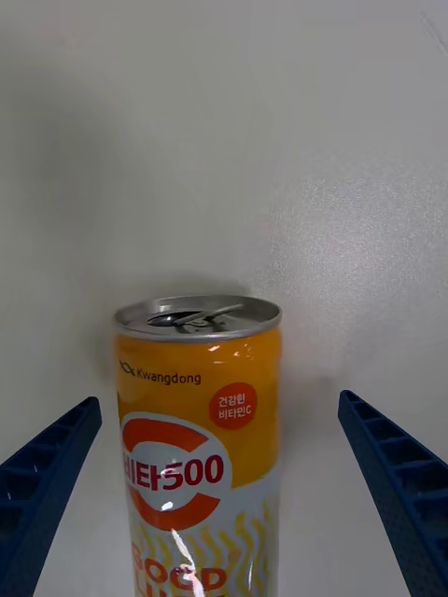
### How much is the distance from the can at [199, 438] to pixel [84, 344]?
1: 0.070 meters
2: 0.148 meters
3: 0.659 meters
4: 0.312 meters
1

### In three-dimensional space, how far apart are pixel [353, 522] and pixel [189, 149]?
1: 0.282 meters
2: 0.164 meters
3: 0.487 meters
2

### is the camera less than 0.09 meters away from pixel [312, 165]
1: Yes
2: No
2

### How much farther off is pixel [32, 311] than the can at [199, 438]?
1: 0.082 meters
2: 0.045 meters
2

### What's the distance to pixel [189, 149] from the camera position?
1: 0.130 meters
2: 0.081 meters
1

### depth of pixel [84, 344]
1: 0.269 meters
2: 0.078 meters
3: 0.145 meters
3

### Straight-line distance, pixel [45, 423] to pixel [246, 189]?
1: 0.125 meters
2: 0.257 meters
1

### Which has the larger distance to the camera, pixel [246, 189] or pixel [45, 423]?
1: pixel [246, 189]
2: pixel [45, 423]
2

